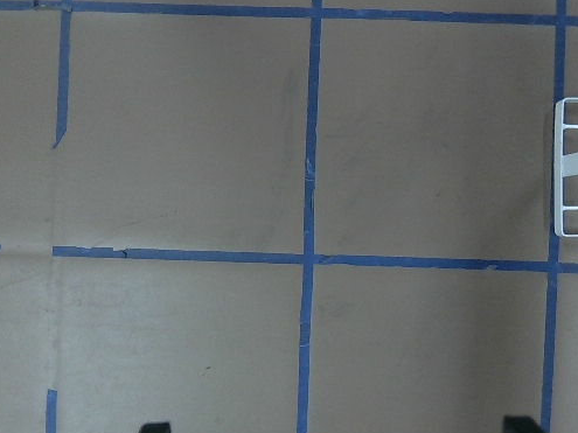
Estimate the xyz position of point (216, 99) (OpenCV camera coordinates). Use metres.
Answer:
(-0.070, -0.113, 0.532)

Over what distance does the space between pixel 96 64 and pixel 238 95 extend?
142 mm

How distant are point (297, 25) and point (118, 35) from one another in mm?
173

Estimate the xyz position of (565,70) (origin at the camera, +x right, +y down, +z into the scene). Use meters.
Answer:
(0.267, -0.141, 0.527)

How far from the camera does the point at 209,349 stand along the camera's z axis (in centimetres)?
52.8

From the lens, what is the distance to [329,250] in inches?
20.78

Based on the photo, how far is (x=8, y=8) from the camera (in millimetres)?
537

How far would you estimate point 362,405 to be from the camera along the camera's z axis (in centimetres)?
52.4

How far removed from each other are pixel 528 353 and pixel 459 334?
0.228 feet

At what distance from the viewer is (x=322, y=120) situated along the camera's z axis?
530 mm

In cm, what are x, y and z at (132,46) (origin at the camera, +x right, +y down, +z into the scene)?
(-15.2, -16.5, 53.4)

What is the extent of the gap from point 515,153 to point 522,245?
0.090 meters

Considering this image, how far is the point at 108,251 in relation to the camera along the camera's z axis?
1.743 ft

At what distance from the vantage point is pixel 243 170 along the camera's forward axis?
53.0 centimetres

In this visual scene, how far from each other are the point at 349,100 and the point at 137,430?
0.383 metres

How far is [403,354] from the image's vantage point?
52.5 centimetres

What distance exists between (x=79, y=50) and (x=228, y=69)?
0.477ft

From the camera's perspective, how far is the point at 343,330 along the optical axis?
0.526 meters
